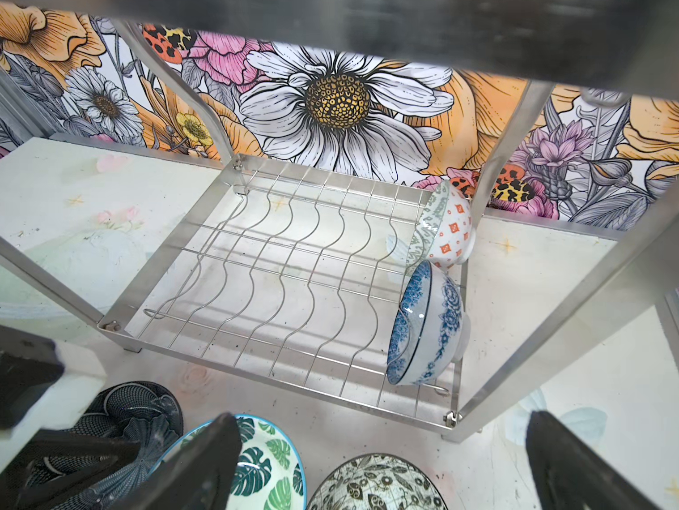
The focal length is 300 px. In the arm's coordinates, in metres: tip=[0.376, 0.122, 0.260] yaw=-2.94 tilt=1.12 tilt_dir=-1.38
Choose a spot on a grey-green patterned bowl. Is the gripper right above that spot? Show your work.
Grey-green patterned bowl: at (378, 481)
Where the gripper would land: (373, 474)
Error right in the image ≈ 0.004 m
Error up in the image ≈ -0.004 m
Image right, in the arm's axes = (cos(yaw), sin(yaw)) = (cos(-2.94), sin(-2.94)) = (-0.980, -0.200)
Image up, in the arm's axes = (-sin(yaw), cos(yaw)) = (0.200, -0.980)
Move = error right × image right + error up × image up = 0.004 × (-0.980, -0.200) + (-0.004) × (0.200, -0.980) = (-0.005, 0.003) m
Target = tip + move = (0.376, 0.122) + (-0.005, 0.003) = (0.371, 0.125) m
Distance to move = √((-0.005)² + 0.003²) = 0.006 m
Lined up (within 0.02 m)? 0.006 < 0.02, so yes
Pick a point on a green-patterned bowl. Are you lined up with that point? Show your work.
Green-patterned bowl: at (268, 486)
Where the gripper would land: (373, 474)
Error right in the image ≈ -0.093 m
Error up in the image ≈ -0.006 m
Image right, in the arm's axes = (cos(yaw), sin(yaw)) = (cos(-2.94), sin(-2.94)) = (-0.980, -0.200)
Image up, in the arm's axes = (-sin(yaw), cos(yaw)) = (0.200, -0.980)
Move = error right × image right + error up × image up = -0.093 × (-0.980, -0.200) + (-0.006) × (0.200, -0.980) = (0.090, 0.024) m
Target = tip + move = (0.376, 0.122) + (0.090, 0.024) = (0.466, 0.146) m
Distance to move = √(0.090² + 0.024²) = 0.093 m
Lined up (within 0.02 m)? 0.093 ≥ 0.02, so no
